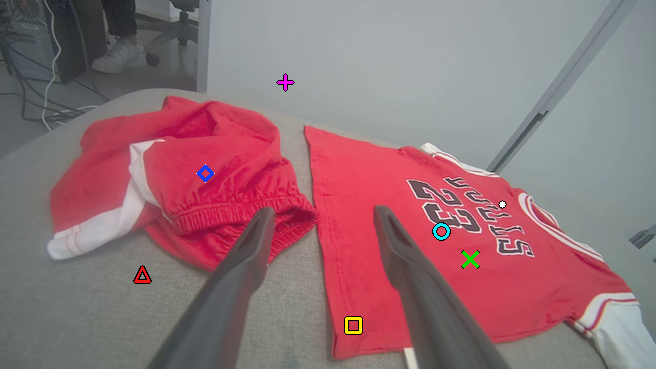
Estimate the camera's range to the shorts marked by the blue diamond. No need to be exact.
around 193 mm

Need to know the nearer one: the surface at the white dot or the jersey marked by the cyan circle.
the jersey marked by the cyan circle

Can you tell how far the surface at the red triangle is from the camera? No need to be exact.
around 166 mm

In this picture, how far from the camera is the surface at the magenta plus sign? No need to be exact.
around 705 mm

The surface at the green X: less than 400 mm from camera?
yep

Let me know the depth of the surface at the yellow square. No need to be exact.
around 175 mm

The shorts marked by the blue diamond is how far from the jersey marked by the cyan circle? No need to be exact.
around 249 mm

